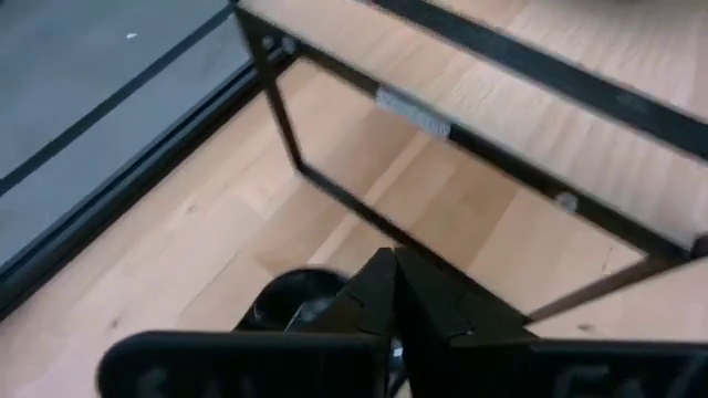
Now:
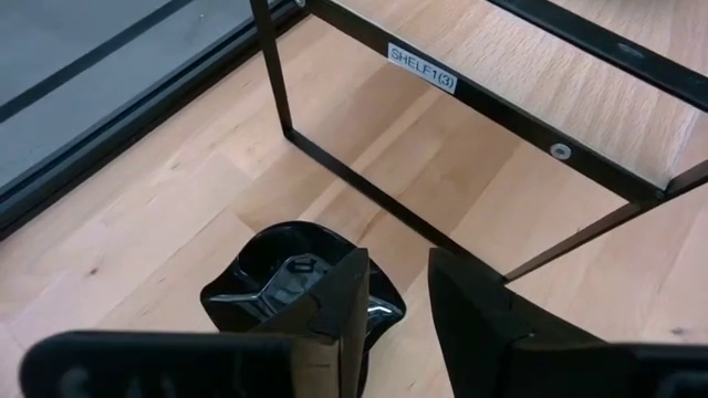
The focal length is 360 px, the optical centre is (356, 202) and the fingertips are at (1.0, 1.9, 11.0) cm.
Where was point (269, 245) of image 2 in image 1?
[283, 295]
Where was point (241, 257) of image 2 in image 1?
[257, 306]
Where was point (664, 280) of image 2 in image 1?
out of view
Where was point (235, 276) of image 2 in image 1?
[251, 323]
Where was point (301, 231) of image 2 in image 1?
[314, 280]
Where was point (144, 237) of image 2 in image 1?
[163, 284]
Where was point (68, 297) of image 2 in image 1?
[92, 351]
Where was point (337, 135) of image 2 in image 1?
[348, 166]
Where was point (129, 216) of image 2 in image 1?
[148, 264]
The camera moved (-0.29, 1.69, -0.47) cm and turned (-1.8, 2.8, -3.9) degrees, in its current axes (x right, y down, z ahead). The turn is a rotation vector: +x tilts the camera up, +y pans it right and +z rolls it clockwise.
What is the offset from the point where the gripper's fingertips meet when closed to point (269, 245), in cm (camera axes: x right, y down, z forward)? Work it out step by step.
Same point in image 1: (283, 295)
Lens distortion: small
With the camera's turn undone = (283, 295) rotated by (1.8, -2.8, 3.9) degrees = (259, 278)
Parallax in y = 278 - 245 = 33 px
Pixels from centre = 278 - 202 = 76 px
Depth = (focal length * move down - pixels from centre * move ahead) / parallax = (360 * 1.69 - 76 * (-0.47)) / 33 = (608.4 - (-35.72)) / 33 = 644.12 / 33 = 19.5 cm
Right of the camera = (x - centre x) * depth / focal length = (269 - 356) * 19.5 / 360 = -4.7 cm
Down from the camera = (y - centre y) * depth / focal length = (245 - 202) * 19.5 / 360 = 2.3 cm
From the fingertips = (right, down, depth) - fingertips = (-4.7, 2.3, 19.5) - (1.0, 1.9, 11.0) = (-5.7, 0.4, 8.5) cm
Between the fingers? no
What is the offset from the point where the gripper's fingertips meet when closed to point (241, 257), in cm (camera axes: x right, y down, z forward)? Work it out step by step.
Same point in image 1: (257, 306)
Lens distortion: small
With the camera's turn undone = (257, 306) rotated by (1.8, -2.8, 3.9) degrees = (232, 288)
Parallax in y = 288 - 257 = 31 px
Pixels from centre = 288 - 202 = 86 px
Depth = (focal length * move down - pixels from centre * move ahead) / parallax = (360 * 1.69 - 86 * (-0.47)) / 31 = (608.4 - (-40.42)) / 31 = 648.82 / 31 = 20.9 cm
Right of the camera = (x - centre x) * depth / focal length = (241 - 356) * 20.9 / 360 = -6.7 cm
Down from the camera = (y - centre y) * depth / focal length = (257 - 202) * 20.9 / 360 = 3.2 cm
From the fingertips = (right, down, depth) - fingertips = (-6.7, 3.2, 20.9) - (1.0, 1.9, 11.0) = (-7.7, 1.3, 9.9) cm
Between the fingers? no
